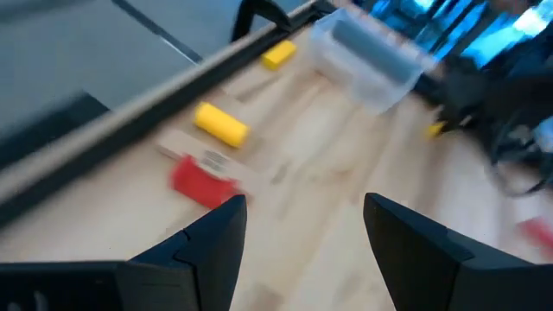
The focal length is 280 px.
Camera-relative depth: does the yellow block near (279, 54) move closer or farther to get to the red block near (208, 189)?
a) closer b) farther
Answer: a
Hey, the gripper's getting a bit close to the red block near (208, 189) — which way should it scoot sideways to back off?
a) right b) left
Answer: a
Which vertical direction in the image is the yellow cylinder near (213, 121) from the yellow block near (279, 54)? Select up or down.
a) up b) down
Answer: b
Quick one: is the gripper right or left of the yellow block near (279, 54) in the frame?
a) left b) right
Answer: b
